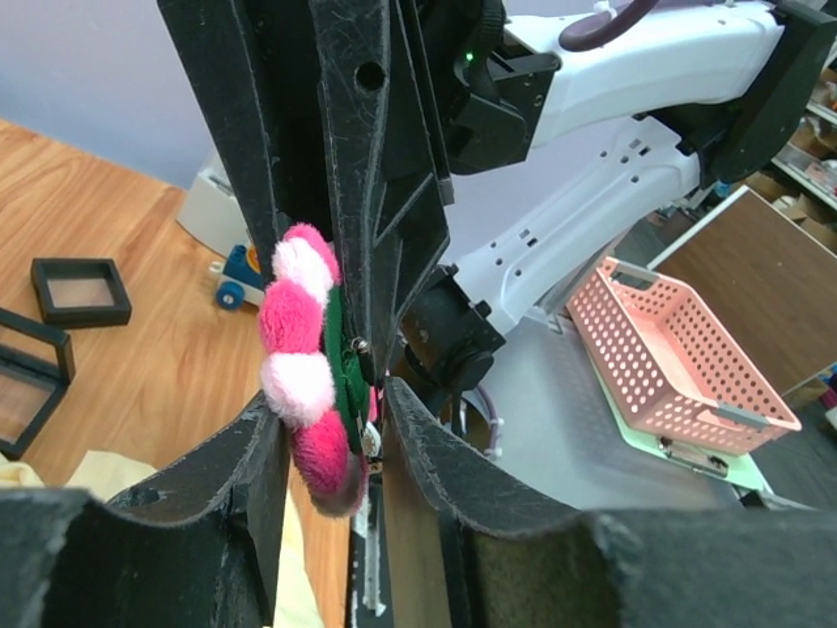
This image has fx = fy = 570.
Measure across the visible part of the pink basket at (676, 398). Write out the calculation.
Actual size ≈ 29.2 cm
Edge pixels: (593, 274), (738, 453)
Size in pixels = √((738 − 593)² + (453 − 274)²) = 230 px
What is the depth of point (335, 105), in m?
0.152
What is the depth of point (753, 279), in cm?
325.6
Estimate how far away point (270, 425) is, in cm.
10.6
